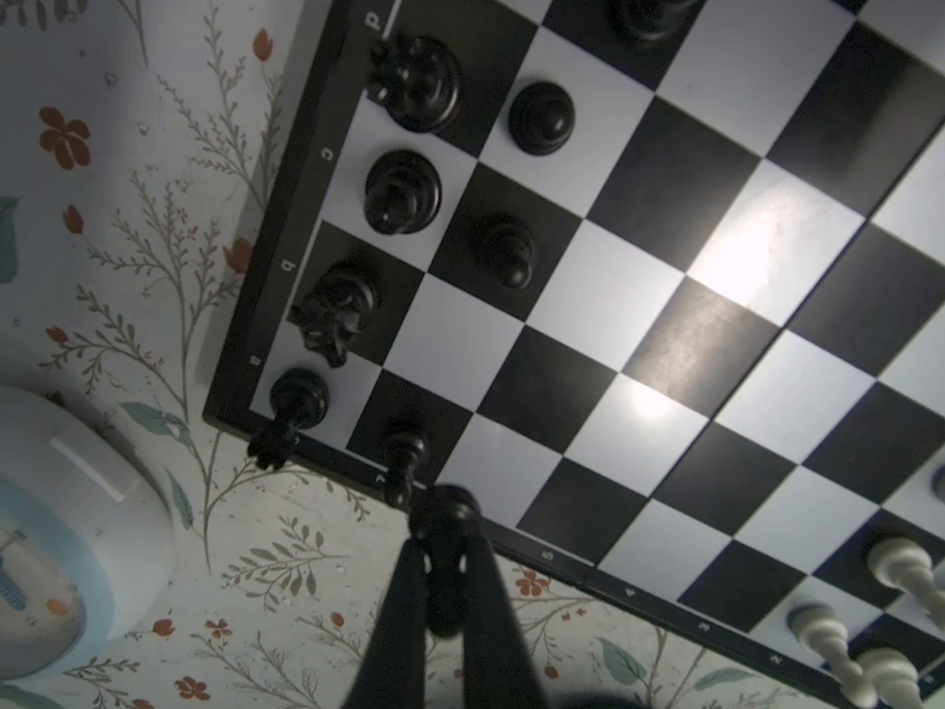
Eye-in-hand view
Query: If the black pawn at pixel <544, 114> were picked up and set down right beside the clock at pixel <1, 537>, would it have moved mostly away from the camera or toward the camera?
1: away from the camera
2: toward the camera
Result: 1
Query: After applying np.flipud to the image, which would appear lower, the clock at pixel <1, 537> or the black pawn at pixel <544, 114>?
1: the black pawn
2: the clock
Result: 1
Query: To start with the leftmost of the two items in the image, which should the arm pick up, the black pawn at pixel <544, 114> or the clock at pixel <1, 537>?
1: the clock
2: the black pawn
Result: 1
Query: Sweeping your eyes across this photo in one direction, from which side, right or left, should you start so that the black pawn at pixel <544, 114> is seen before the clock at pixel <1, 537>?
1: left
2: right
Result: 2
